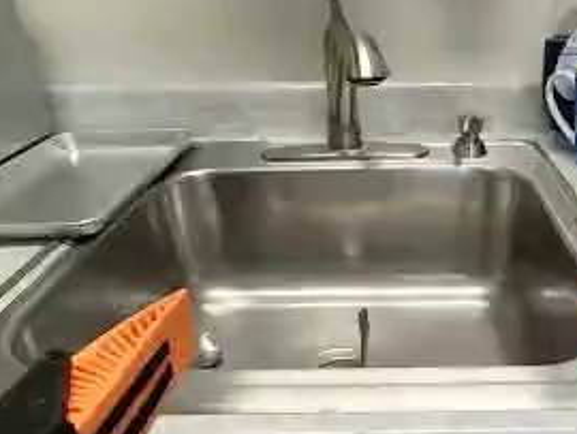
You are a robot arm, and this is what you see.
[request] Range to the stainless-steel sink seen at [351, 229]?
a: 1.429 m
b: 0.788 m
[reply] b
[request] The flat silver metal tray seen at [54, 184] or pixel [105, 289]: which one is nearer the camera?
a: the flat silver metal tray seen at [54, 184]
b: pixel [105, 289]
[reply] b
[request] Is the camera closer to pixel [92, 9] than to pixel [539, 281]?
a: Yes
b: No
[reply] b
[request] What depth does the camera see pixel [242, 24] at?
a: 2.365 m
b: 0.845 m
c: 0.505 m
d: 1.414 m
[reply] b
